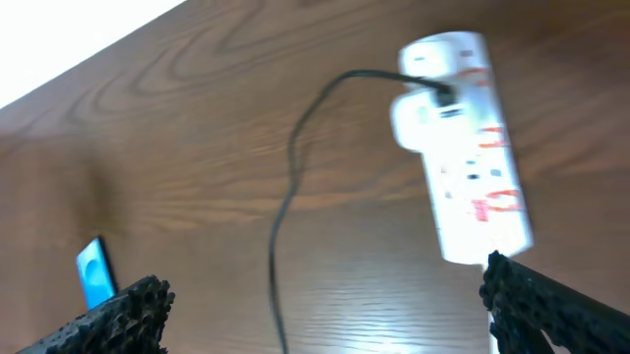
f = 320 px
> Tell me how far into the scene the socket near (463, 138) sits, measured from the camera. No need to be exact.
0.27 m
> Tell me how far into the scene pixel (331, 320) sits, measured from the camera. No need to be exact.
0.34 m
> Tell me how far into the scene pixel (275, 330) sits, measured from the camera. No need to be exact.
0.38 m
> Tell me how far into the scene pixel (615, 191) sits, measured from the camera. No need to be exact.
0.25 m
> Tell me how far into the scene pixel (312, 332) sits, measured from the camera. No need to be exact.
0.35 m
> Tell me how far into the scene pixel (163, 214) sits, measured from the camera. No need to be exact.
0.48 m
